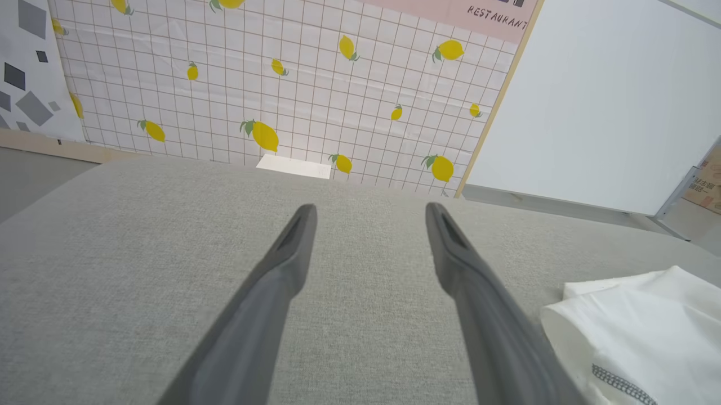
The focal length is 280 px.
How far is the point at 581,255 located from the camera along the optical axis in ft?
1.151

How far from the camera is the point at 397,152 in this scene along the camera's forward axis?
2.980 feet

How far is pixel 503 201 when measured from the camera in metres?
1.250

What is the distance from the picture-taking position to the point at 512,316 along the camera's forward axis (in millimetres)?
64

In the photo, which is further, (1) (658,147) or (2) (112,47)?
(1) (658,147)

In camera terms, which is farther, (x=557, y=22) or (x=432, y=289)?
(x=557, y=22)

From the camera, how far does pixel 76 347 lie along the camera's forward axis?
158 mm

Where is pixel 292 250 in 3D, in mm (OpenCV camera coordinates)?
(-21, 18, 85)

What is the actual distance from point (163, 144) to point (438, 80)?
0.889 metres

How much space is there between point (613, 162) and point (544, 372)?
155.2 cm

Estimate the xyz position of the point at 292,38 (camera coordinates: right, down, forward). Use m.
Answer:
(-0.181, -0.409, 0.726)

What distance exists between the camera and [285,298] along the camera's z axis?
0.078 meters

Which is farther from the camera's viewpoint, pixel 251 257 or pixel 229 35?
pixel 229 35

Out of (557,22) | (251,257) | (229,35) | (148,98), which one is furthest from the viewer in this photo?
(557,22)

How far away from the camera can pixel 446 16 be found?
714 millimetres

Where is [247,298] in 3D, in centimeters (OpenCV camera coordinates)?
(-2.8, 2.7, 6.8)

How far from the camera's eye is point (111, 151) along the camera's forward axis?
887mm

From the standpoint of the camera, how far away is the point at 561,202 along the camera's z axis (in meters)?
1.274

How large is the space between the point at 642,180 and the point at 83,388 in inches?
71.68

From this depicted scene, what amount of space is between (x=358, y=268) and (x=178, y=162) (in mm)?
306

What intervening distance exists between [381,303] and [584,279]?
0.254 m

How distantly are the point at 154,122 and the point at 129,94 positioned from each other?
0.097m

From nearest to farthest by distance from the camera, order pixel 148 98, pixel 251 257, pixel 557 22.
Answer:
pixel 251 257 → pixel 148 98 → pixel 557 22
